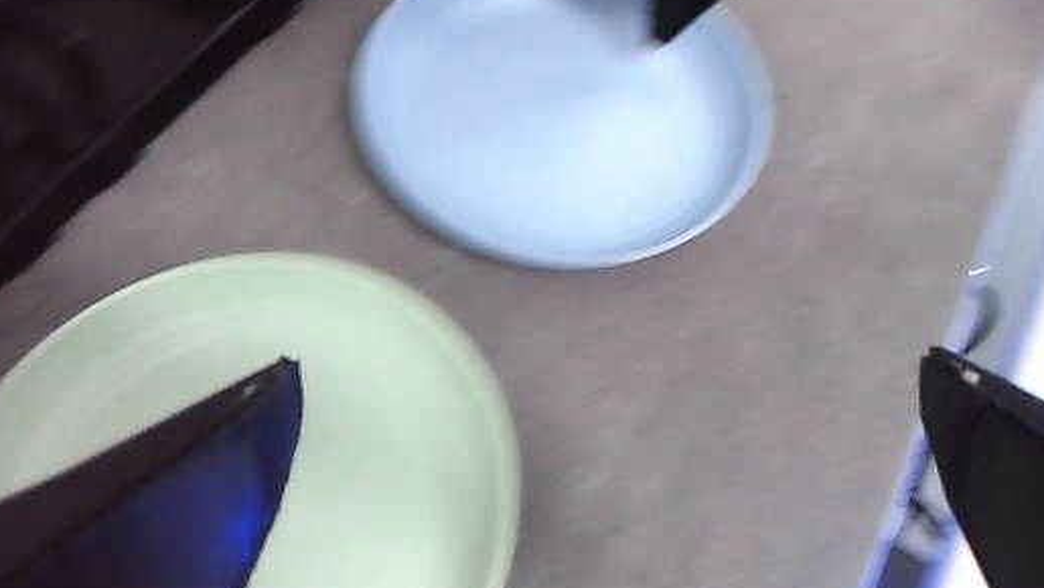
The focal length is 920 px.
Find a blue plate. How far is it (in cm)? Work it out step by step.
Position in the image: (524, 116)
Opposite edges: (351, 106), (771, 106)
Size in the image = 771 - 351 = 420 px
Physical size ≈ 20.6 cm
Depth = focal length × physical size / size in the image = 920 × 20.6 / 420 = 45.1 cm
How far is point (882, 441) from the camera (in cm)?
40.3
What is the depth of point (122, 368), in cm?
36.8
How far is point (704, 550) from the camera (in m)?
0.370
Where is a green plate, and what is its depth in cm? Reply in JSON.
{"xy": [380, 576], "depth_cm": 34.7}
